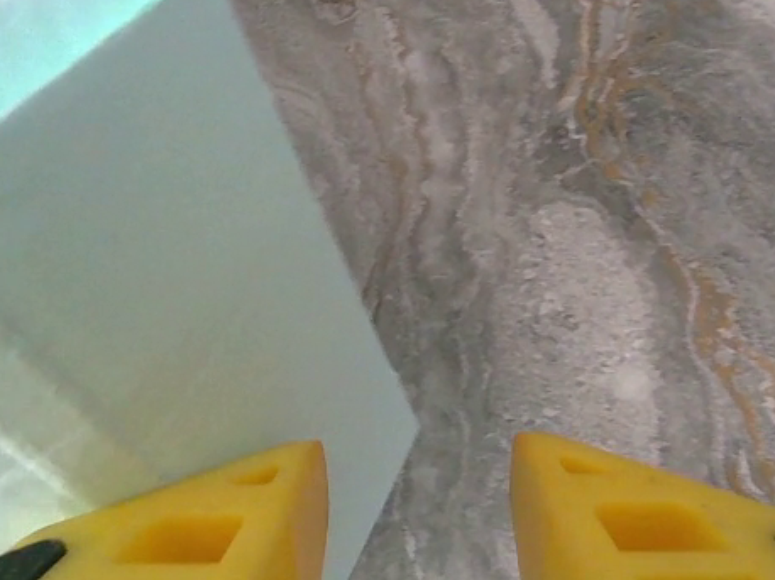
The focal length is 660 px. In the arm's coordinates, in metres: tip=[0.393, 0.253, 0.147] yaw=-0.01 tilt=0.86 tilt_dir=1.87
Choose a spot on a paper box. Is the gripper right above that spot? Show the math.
Paper box: pixel (114, 306)
Spot straight below the gripper: (553, 468)
Error right in the image ≈ -0.019 m
Error up in the image ≈ 0.016 m
Image right, in the arm's axes = (cos(yaw), sin(yaw)) = (cos(-0.01), sin(-0.01)) = (1.000, -0.010)
Image up, in the arm's axes = (-sin(yaw), cos(yaw)) = (0.010, 1.000)
Move = error right × image right + error up × image up = -0.019 × (1.000, -0.010) + 0.016 × (0.010, 1.000) = (-0.019, 0.016) m
New position = tip + move = (0.393, 0.253) + (-0.019, 0.016) = (0.374, 0.269) m
Length of the move = √((-0.019)² + 0.016²) = 0.025 m
Lined up (within 0.02 m)? 0.025 ≥ 0.02, so no
